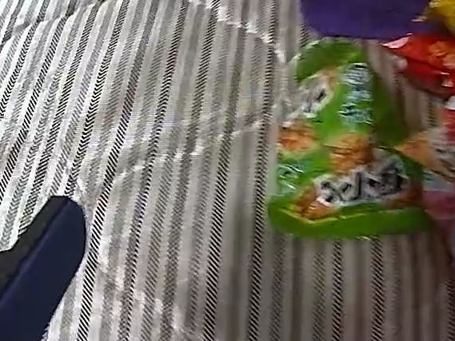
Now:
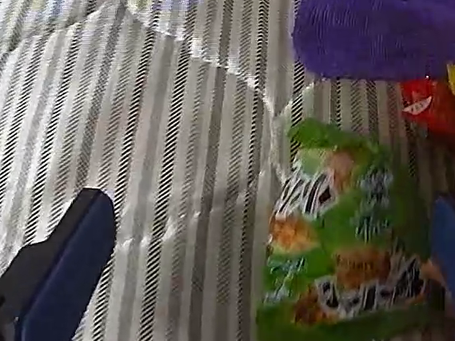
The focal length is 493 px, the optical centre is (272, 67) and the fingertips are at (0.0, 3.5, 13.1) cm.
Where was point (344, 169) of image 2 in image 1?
[333, 71]
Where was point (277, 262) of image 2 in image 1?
[286, 166]
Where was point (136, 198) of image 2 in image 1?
[171, 124]
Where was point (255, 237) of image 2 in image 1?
[269, 153]
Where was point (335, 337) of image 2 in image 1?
[334, 229]
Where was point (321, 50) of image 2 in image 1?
[320, 10]
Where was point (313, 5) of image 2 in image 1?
out of view
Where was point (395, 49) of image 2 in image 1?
[380, 9]
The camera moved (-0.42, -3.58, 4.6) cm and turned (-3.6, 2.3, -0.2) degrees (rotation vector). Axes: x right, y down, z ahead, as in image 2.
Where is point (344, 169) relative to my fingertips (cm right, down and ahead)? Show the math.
In image 1: (333, 71)
Lens distortion: small
Without the rotation = (333, 71) rotated by (3.6, -2.3, 0.2) degrees = (313, 40)
Parallax in y = 40 - 169 = -129 px
Pixels from centre = 40 - 67 = -27 px
Depth = (focal length * move down - pixels from centre * move ahead) / parallax = (493 * (-3.58) - (-27) * 4.6) / (-129) = (-1764.94 - (-124.2)) / (-129) = -1640.74 / (-129) = 12.7 cm
Right of the camera = (x - centre x) * depth / focal length = (344 - 272) * 12.7 / 493 = 1.9 cm
Down from the camera = (y - centre y) * depth / focal length = (169 - 67) * 12.7 / 493 = 2.6 cm
From the fingertips = (right, down, depth) - fingertips = (1.9, 2.6, 12.7) - (0.0, 3.5, 13.1) = (1.9, -0.9, -0.4) cm
Between the fingers? yes
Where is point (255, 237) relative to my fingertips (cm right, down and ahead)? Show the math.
In image 1: (269, 153)
Lens distortion: small
Without the rotation = (269, 153) rotated by (3.6, -2.3, 0.2) degrees = (249, 121)
Parallax in y = 121 - 237 = -116 px
Pixels from centre = 121 - 67 = 54 px
Depth = (focal length * move down - pixels from centre * move ahead) / parallax = (493 * (-3.58) - 54 * 4.6) / (-116) = (-1764.94 - 248.4) / (-116) = -2013.34 / (-116) = 17.4 cm
Right of the camera ≈ -0.6 cm
Down from the camera ≈ 6.2 cm
From the fingertips = (right, down, depth) - fingertips = (-0.6, 6.2, 17.4) - (0.0, 3.5, 13.1) = (-0.6, 2.7, 4.3) cm
Between the fingers? no
